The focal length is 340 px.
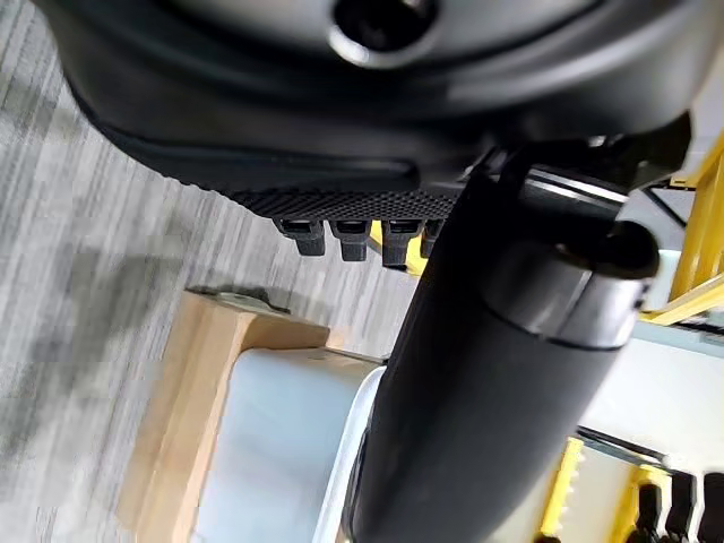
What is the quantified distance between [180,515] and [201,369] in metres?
0.258

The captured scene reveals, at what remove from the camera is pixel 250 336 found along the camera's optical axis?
645mm

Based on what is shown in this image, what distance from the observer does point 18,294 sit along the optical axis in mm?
492

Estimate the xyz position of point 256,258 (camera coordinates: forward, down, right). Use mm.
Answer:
(843, -67, -298)

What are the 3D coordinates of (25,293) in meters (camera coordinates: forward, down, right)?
(0.499, 0.011, -0.516)

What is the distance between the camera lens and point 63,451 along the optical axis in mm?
577

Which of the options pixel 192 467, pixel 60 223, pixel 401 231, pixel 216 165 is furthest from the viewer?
pixel 192 467

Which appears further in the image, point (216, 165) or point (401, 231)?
point (401, 231)

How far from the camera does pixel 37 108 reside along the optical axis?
46.8 cm

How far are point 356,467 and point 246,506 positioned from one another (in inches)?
25.13

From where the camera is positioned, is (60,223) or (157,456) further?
(157,456)

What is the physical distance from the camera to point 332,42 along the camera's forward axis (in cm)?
3.9

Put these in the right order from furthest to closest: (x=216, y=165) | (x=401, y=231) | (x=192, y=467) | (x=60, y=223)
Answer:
(x=192, y=467) > (x=60, y=223) > (x=401, y=231) > (x=216, y=165)

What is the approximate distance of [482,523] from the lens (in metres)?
0.068

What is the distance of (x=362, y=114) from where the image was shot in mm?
46

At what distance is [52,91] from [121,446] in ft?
2.005

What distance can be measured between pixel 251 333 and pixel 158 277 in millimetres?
208

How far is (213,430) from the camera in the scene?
63.1cm

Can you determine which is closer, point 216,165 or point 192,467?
point 216,165

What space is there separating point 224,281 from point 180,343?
16.4cm

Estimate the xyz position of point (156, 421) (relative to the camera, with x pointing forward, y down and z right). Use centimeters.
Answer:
(67.3, 26.5, -43.2)

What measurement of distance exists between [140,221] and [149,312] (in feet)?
0.563

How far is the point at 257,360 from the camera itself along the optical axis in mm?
614
